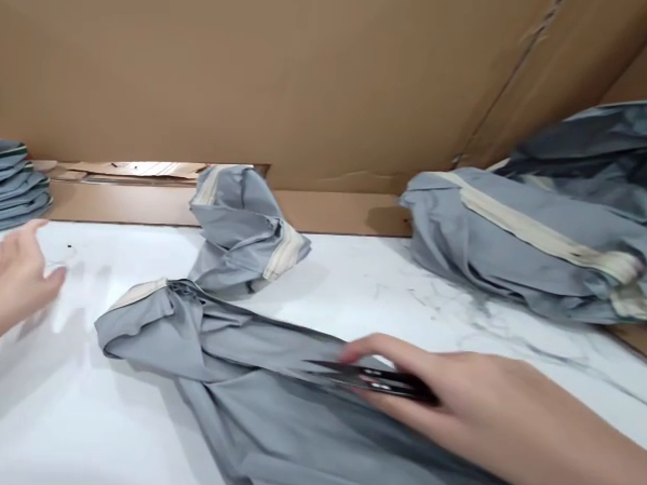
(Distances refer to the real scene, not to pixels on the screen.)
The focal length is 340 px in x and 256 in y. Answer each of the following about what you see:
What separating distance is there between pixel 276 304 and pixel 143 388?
183 millimetres

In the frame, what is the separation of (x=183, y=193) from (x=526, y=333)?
0.482m

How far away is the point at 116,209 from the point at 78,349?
324mm

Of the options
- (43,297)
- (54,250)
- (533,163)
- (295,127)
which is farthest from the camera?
(533,163)

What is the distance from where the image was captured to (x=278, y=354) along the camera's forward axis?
0.289 metres

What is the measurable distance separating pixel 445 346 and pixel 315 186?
1.248 feet

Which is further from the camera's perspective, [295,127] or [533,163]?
[533,163]

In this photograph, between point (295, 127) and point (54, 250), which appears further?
point (295, 127)

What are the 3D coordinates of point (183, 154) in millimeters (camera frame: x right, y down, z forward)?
(-234, -215, 581)

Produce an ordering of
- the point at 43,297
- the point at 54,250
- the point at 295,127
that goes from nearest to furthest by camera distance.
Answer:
1. the point at 43,297
2. the point at 54,250
3. the point at 295,127

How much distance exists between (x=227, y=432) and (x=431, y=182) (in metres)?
0.482

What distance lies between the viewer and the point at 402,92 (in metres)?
0.603

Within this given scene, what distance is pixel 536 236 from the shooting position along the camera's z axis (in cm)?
55.1

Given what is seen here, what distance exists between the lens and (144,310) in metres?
0.270

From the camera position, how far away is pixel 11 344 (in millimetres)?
248

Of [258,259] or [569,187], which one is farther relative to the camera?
[569,187]

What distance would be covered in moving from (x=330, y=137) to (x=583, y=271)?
36.0 centimetres

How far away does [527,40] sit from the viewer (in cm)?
58.4

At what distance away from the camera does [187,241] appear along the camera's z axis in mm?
459

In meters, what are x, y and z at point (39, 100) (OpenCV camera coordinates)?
(-0.483, -0.346, 0.449)

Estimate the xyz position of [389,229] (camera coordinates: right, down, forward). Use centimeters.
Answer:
(8.9, -3.0, 61.3)

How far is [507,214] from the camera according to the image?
0.565 meters

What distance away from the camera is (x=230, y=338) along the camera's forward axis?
296 millimetres
